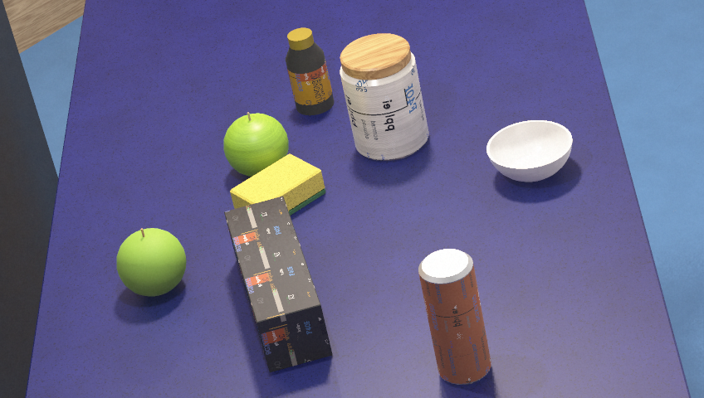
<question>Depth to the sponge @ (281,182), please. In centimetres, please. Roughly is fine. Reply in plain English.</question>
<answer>Relative to the camera, the sponge @ (281,182) sits at a depth of 230 cm.</answer>
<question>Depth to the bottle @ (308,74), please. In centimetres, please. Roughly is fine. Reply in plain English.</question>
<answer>Relative to the camera, the bottle @ (308,74) sits at a depth of 244 cm.</answer>
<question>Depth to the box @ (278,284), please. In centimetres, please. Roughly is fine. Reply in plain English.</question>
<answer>Relative to the camera, the box @ (278,284) sits at a depth of 208 cm.</answer>
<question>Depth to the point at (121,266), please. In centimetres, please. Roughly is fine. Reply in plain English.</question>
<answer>Relative to the camera, the point at (121,266) sits at a depth of 219 cm.</answer>
